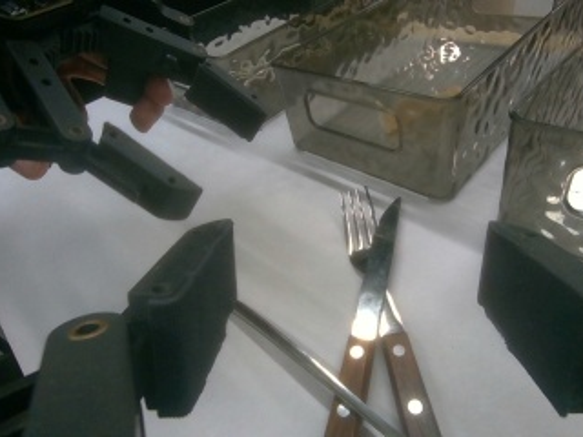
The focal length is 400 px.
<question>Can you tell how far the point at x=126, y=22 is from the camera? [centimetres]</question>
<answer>19.0 cm.</answer>
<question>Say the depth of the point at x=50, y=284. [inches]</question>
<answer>Around 11.3 in.</answer>
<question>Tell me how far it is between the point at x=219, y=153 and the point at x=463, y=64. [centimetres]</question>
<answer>Around 26.5 cm, point to point.</answer>
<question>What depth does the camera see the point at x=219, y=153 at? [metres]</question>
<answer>About 0.370 m.</answer>
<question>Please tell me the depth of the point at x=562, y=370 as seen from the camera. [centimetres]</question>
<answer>About 6.9 cm from the camera.</answer>
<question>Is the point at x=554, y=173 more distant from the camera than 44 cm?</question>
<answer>No</answer>
